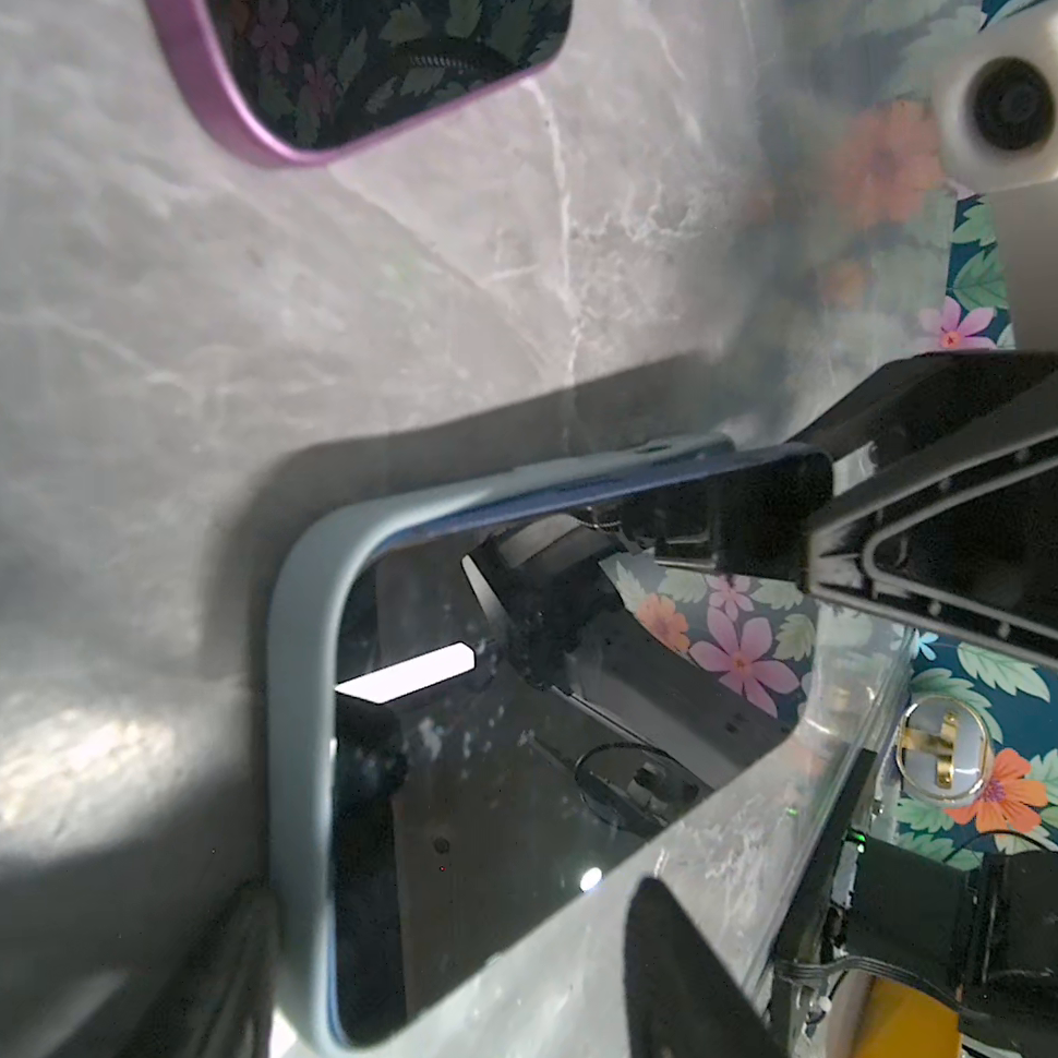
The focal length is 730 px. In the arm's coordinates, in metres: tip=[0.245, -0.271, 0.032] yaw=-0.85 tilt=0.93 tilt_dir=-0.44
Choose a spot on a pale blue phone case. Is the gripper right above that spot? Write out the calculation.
Pale blue phone case: pixel (297, 749)
Where the gripper would land: (397, 893)
Gap right in the image ~ -0.012 m
Gap up in the image ~ 0.023 m
Image right, in the arm's axes = (cos(yaw), sin(yaw)) = (cos(-0.85), sin(-0.85)) = (0.660, -0.751)
Image up, in the arm's axes = (-sin(yaw), cos(yaw)) = (0.751, 0.660)
Move = gap right * image right + gap up * image up = -0.012 * (0.660, -0.751) + 0.023 * (0.751, 0.660) = (0.009, 0.024) m
New position = tip + move = (0.245, -0.271) + (0.009, 0.024) = (0.254, -0.247) m
Length of the move = sqrt(0.009**2 + 0.024**2) = 0.026 m
Lined up (within 0.02 m)? 0.026 >= 0.02, so no
